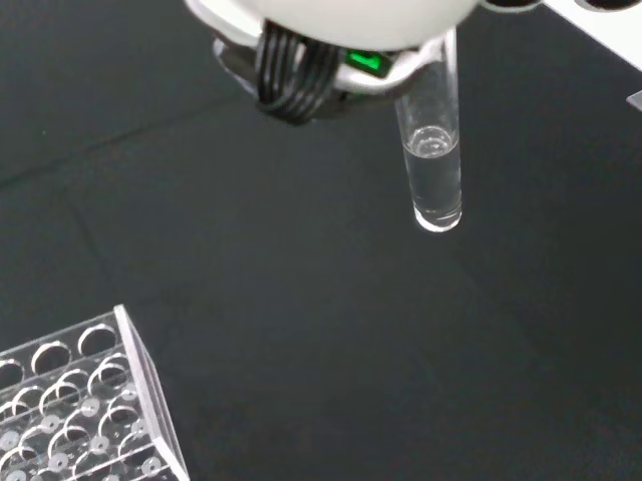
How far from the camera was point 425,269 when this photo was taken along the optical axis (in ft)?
1.441

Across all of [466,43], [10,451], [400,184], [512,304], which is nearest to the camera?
[10,451]

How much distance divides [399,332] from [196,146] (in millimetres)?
233

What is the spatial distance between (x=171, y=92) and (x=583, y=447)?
428 millimetres

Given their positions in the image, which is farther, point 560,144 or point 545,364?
point 560,144

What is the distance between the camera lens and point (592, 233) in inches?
17.97

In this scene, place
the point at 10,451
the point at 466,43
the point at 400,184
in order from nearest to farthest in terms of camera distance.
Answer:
the point at 10,451
the point at 400,184
the point at 466,43

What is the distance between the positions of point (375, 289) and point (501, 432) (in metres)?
0.123

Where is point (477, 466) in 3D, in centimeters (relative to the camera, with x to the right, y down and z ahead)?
(8.9, 13.1, 35.8)

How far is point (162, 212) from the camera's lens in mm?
469

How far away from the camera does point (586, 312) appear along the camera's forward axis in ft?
1.372

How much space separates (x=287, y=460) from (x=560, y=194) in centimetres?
28.8

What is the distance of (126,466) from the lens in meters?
0.352

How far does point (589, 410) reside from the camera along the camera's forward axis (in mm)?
378

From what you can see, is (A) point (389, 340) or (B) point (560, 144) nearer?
(A) point (389, 340)

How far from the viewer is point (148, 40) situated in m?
0.594

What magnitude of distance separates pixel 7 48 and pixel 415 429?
510 mm

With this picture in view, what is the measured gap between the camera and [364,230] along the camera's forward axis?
460 millimetres

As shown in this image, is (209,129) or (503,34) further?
(503,34)

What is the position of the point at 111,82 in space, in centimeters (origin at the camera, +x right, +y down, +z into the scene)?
(-19.1, -14.4, 55.8)

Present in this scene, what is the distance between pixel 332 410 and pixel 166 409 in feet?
0.328

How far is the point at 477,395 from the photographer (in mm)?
384

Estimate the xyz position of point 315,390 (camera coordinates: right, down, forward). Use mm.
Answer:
(-5, 94, 386)
